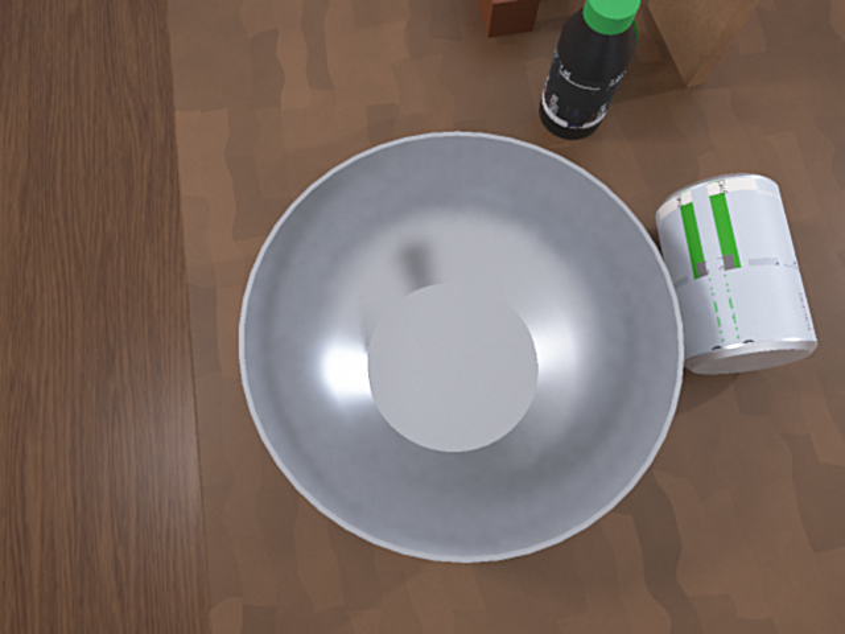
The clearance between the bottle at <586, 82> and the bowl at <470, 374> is 0.074 m.
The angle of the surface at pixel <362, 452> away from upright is 49 deg.
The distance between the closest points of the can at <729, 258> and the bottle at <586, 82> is 0.079 m.
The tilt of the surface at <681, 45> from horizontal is 90 deg.
